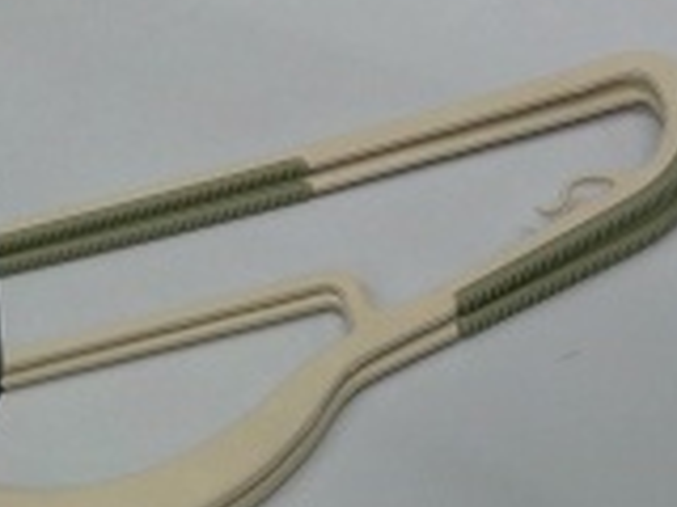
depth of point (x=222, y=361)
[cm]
26.5
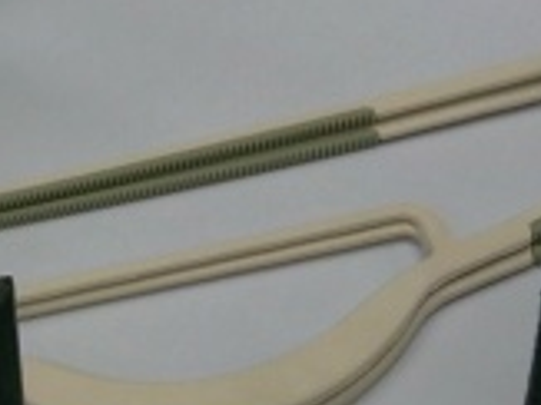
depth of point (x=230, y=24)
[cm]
35.6
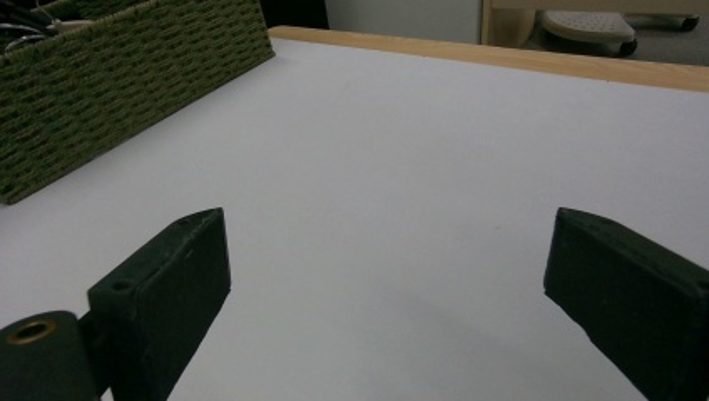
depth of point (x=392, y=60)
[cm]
45.8
